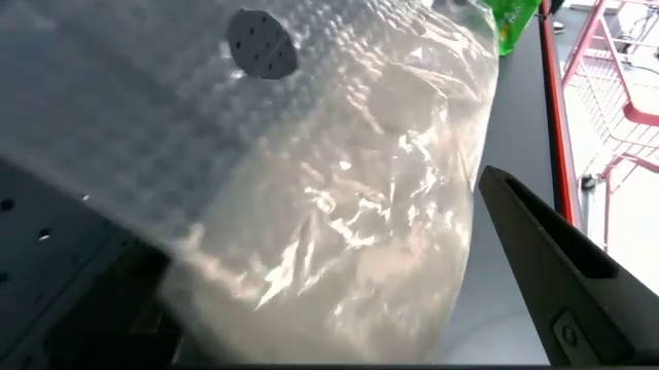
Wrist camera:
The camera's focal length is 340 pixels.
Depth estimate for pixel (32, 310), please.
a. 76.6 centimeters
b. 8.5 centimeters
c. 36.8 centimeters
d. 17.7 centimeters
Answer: d.
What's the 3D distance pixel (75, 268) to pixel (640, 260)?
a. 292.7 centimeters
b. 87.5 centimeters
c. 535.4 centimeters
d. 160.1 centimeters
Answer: d.
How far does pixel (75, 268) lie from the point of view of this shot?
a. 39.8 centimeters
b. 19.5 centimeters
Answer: b.
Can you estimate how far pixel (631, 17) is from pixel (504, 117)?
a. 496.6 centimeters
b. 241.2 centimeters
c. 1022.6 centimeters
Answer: b.
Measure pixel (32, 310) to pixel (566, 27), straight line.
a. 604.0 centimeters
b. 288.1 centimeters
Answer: b.
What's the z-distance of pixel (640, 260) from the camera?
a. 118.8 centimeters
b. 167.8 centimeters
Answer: a.
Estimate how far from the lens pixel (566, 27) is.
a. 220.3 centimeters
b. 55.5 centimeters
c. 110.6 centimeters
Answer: a.
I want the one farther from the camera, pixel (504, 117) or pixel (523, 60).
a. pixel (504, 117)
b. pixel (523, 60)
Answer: b.
